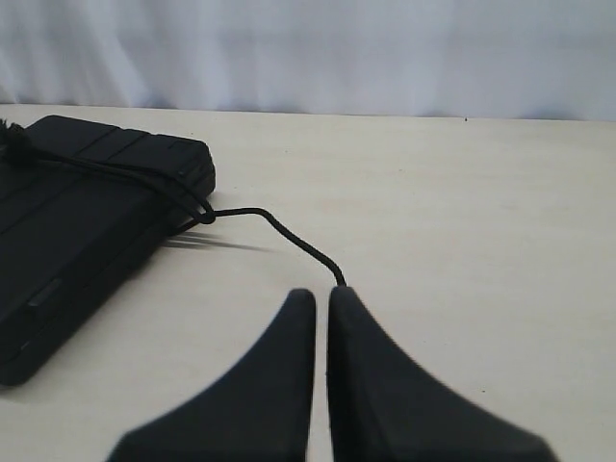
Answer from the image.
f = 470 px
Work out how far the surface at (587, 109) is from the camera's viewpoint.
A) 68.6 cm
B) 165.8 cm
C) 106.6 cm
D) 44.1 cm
A
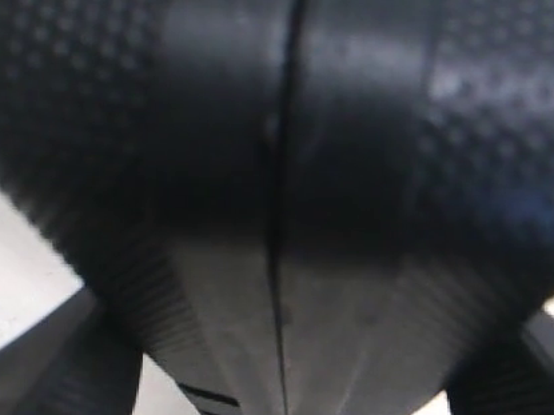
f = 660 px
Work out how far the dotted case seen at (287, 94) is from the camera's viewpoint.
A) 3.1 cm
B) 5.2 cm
B
